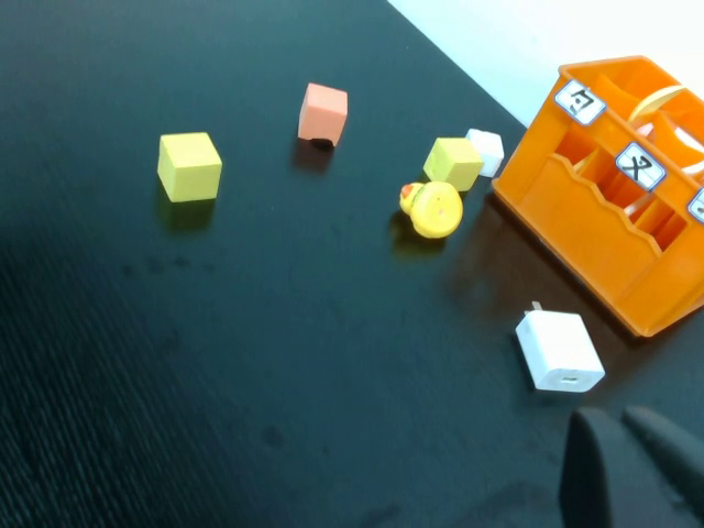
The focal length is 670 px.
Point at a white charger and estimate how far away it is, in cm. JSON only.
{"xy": [559, 350], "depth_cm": 48.6}
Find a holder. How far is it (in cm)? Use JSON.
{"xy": [615, 231], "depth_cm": 55.2}
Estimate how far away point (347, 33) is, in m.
0.73
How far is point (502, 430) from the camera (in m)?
0.46
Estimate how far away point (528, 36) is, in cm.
74.3
